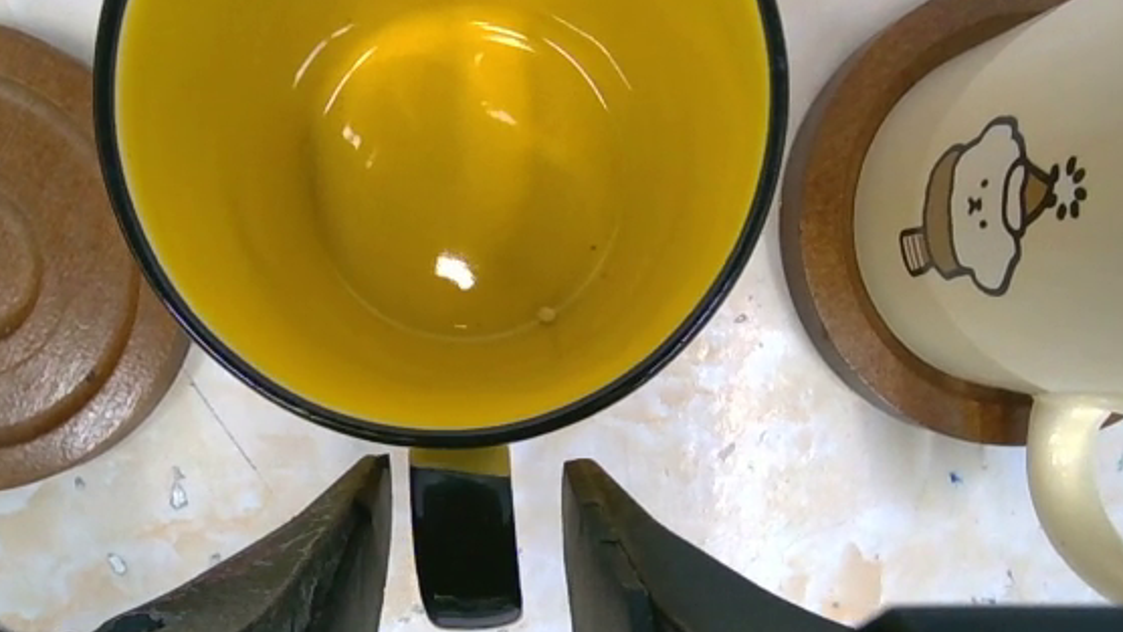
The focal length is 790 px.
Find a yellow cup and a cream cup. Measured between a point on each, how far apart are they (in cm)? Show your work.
Yellow cup: at (437, 138), depth ≈ 17.1 cm
Cream cup: at (1012, 202), depth ≈ 12.8 cm
Difference in the image plane ≈ 10.0 cm
Depth difference = 17.1 − 12.8 = 4.3 cm
Total distance = √(difference in the image plane² + depth difference²) = √(10.0² + 4.3²) = 10.9 cm
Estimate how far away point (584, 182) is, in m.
0.17
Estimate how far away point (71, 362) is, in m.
0.18
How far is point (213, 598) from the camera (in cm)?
8.2
